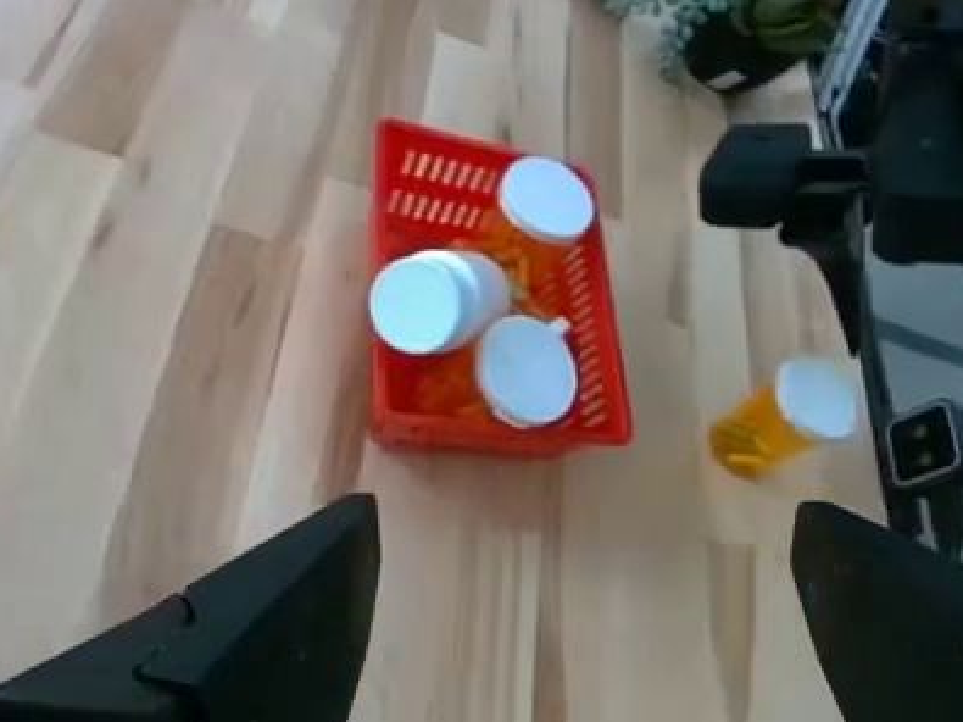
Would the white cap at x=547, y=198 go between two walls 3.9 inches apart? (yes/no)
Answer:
yes
